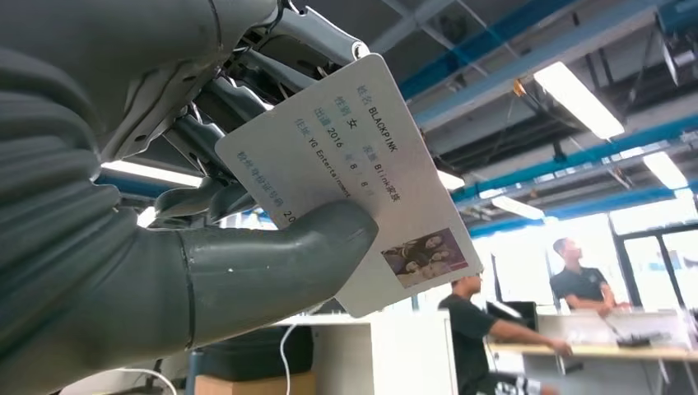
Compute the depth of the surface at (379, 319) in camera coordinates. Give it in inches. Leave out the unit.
23.3

